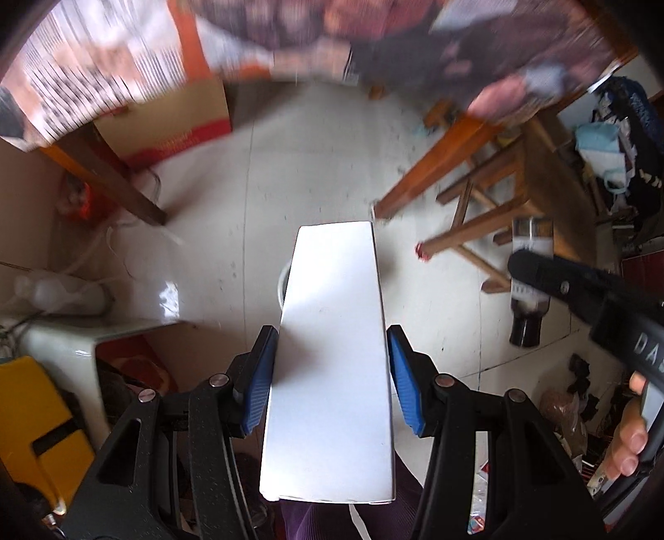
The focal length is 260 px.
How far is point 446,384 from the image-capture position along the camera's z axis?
0.242ft

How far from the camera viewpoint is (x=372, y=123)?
2.640 feet

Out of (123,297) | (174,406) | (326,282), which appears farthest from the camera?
(123,297)

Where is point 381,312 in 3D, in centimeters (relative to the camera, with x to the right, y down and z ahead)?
(2.3, 2.1, 11.7)

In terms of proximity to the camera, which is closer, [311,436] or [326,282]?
[311,436]

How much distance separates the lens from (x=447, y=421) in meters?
0.058

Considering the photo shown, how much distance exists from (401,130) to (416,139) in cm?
6.5

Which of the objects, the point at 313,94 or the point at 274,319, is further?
the point at 313,94

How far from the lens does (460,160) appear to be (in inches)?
15.25

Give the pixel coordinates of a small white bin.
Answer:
[283, 283]

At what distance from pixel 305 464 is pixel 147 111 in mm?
731

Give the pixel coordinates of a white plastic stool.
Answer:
[96,337]

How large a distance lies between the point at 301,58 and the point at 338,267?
189mm

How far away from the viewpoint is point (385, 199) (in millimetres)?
656

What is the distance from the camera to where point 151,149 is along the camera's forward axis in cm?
56.0

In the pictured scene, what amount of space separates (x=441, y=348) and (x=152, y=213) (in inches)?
37.13

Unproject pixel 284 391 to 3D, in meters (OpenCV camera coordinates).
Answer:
(-0.020, 0.051, 0.096)

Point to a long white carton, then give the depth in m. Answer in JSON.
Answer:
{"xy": [332, 353], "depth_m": 0.106}

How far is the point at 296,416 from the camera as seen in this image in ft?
0.289

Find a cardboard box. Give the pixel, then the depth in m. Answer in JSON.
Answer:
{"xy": [165, 124], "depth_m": 0.498}

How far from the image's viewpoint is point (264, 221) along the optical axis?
68.2 centimetres
